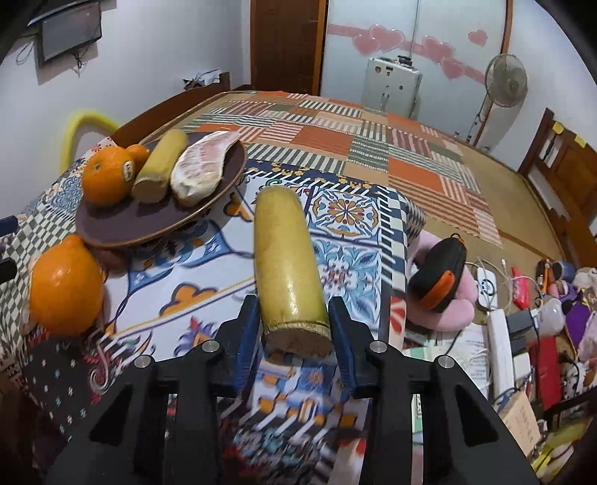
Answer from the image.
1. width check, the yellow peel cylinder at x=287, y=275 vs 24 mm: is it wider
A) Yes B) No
A
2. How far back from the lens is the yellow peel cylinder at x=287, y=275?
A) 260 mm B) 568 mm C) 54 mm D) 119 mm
D
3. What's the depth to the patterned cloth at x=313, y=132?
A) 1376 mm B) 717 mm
B
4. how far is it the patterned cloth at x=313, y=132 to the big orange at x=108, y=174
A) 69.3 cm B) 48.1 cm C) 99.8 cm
A
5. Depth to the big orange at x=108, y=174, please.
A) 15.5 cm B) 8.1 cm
A
